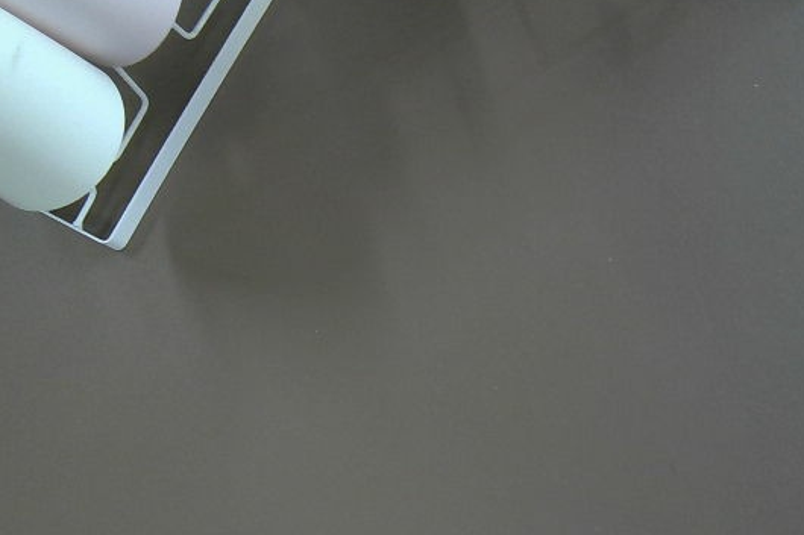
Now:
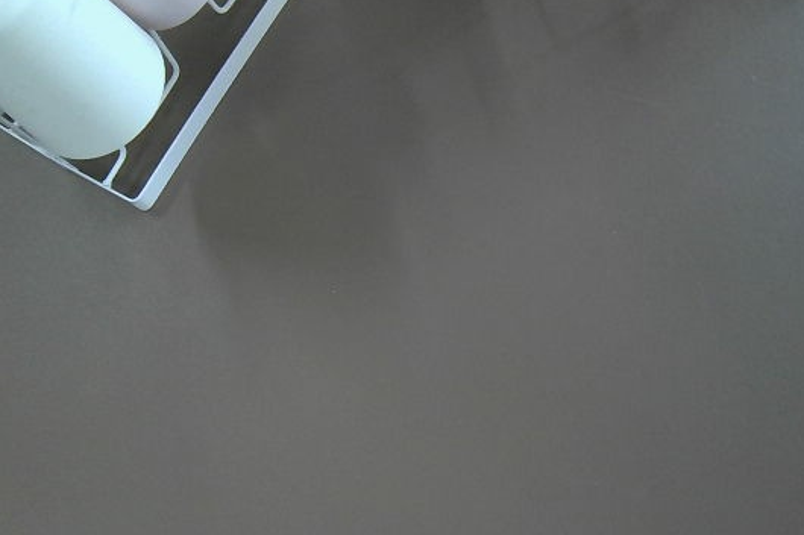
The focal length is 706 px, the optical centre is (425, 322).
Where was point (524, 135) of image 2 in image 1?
[512, 157]
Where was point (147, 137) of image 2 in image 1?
[118, 172]
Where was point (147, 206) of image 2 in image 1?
[121, 246]
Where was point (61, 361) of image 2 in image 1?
[41, 412]
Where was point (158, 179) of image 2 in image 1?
[131, 217]
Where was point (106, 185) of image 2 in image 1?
[77, 226]
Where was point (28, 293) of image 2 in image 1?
[4, 341]
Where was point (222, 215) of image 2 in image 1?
[199, 253]
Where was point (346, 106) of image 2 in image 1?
[324, 132]
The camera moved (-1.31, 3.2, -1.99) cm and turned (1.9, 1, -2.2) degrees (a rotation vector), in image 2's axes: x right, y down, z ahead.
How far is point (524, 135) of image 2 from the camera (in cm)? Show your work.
In image 1: (512, 157)
Lens distortion: small
With the camera's turn undone = (512, 157) rotated by (-1.9, -1, 2.2) degrees = (505, 185)
Shift in y = 185 − 135 = 50 px
Pixels from centre = 185 − 322 = -137 px
Depth = (focal length × move down − pixels from centre × move ahead) / shift = (706 × 3.2 − (-137) × (-1.99)) / 50 = (2259.2 − 272.63) / 50 = 1986.57 / 50 = 39.7 cm
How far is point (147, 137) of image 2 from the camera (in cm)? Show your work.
In image 1: (118, 172)
Lens distortion: small
With the camera's turn undone = (118, 172) rotated by (-1.9, -1, 2.2) degrees = (111, 183)
Shift in y = 183 − 137 = 46 px
Pixels from centre = 183 − 322 = -139 px
Depth = (focal length × move down − pixels from centre × move ahead) / shift = (706 × 3.2 − (-139) × (-1.99)) / 46 = (2259.2 − 276.61) / 46 = 1982.59 / 46 = 43.1 cm
